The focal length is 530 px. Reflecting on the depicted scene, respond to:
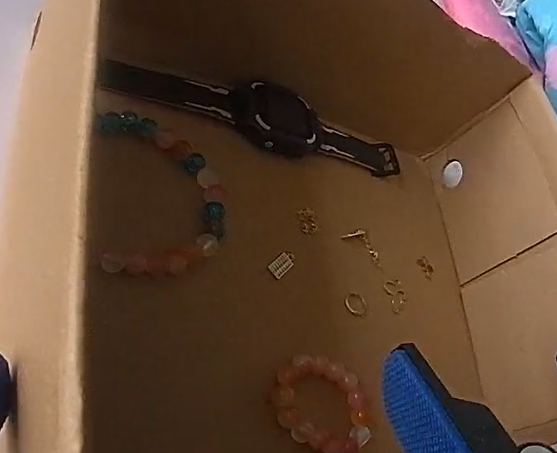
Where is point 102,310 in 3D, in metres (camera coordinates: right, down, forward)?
(-0.065, 0.032, 0.187)

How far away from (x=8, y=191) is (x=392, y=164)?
0.807ft

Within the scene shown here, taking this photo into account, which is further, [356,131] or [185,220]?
[356,131]

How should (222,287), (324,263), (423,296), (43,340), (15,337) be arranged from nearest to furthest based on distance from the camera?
(43,340)
(15,337)
(222,287)
(324,263)
(423,296)

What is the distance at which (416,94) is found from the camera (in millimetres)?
316

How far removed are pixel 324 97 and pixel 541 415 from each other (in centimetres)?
23.1

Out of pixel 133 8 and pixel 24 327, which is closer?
pixel 24 327

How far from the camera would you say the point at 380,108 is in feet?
1.06

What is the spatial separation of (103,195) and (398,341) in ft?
0.57

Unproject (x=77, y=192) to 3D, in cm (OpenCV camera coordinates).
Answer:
(-3.6, -0.6, 8.9)

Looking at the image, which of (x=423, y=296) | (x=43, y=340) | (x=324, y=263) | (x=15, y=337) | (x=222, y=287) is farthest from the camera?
(x=423, y=296)

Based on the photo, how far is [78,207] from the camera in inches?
3.45

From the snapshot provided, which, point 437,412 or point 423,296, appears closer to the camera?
point 437,412

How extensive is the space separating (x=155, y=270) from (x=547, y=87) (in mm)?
641

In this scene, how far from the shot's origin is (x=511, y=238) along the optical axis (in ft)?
1.03

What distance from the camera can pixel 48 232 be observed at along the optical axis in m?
0.10

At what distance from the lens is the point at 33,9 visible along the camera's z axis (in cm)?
23.1

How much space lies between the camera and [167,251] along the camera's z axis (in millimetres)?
216

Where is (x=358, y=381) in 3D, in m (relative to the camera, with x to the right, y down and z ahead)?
(0.041, 0.075, 0.250)

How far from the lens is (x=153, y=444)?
178 mm

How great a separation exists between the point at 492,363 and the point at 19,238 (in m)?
0.29

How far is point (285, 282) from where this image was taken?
25.1 cm
